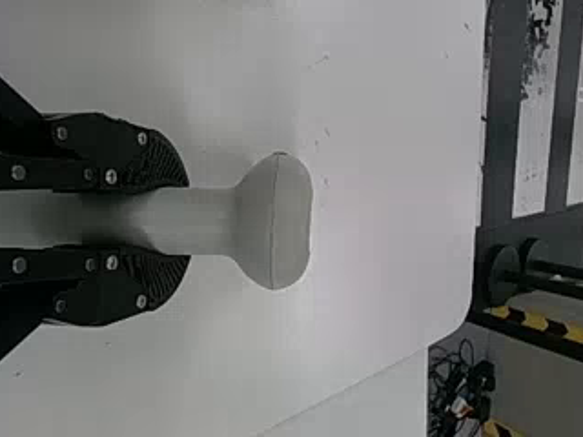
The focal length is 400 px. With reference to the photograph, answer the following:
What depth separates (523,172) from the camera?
204.2cm

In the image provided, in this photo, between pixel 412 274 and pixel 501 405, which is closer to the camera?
pixel 412 274

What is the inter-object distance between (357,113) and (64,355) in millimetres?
247

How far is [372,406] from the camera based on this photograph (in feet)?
1.34

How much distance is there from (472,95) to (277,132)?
9.53 inches

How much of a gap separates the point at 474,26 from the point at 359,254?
0.850 feet

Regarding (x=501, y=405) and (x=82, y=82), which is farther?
(x=501, y=405)

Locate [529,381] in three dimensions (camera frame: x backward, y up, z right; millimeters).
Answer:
(-1876, -806, 1173)

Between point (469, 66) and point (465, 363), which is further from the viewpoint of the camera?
point (465, 363)

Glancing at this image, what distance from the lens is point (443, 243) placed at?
39.6 centimetres

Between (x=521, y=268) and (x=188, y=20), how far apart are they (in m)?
2.40

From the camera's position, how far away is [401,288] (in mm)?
366

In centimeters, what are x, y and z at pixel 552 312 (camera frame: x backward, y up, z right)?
(-190.1, -47.2, 131.2)

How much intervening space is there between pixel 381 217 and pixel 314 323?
0.10m

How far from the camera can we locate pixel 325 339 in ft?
1.04

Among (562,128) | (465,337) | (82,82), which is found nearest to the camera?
(82,82)

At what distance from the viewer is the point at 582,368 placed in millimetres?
1682

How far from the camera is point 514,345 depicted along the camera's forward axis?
1927mm

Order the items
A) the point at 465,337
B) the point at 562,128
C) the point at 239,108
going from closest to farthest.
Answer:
the point at 239,108, the point at 465,337, the point at 562,128

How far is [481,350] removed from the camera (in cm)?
199.8

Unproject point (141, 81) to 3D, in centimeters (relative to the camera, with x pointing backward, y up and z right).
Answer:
(-21.4, 7.3, -7.9)

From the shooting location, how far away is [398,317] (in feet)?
1.21

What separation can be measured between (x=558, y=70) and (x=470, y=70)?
7.568 feet
